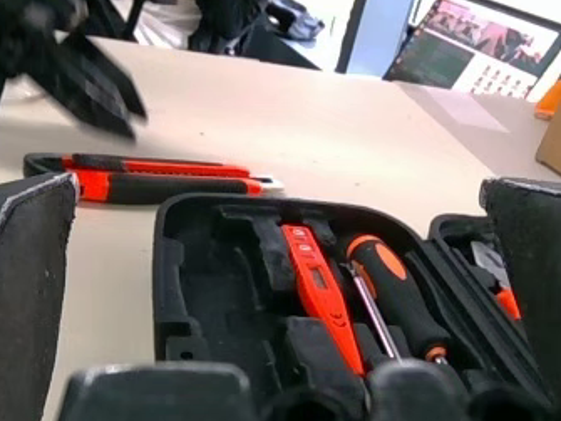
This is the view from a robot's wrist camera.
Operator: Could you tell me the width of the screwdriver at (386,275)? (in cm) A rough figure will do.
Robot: 2 cm
